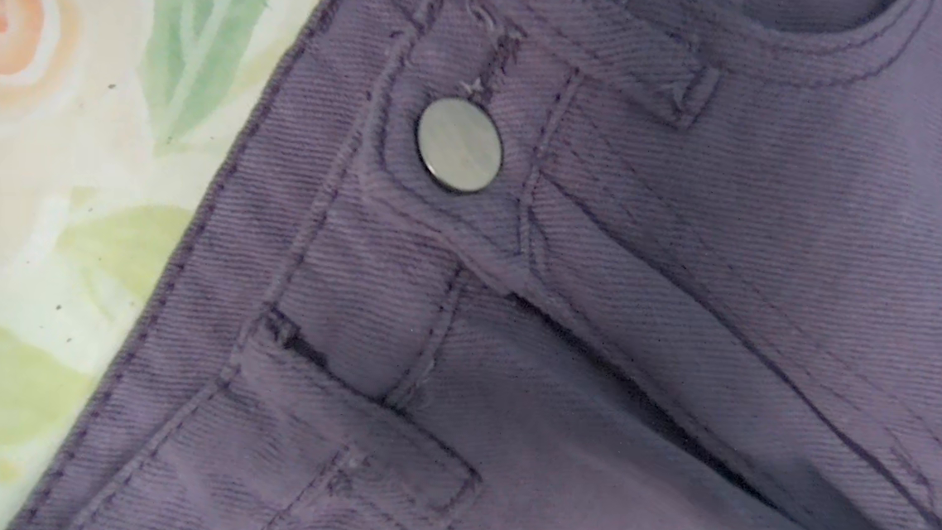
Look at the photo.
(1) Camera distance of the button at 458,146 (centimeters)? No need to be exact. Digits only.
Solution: 12
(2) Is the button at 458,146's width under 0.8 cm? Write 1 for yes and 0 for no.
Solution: 0
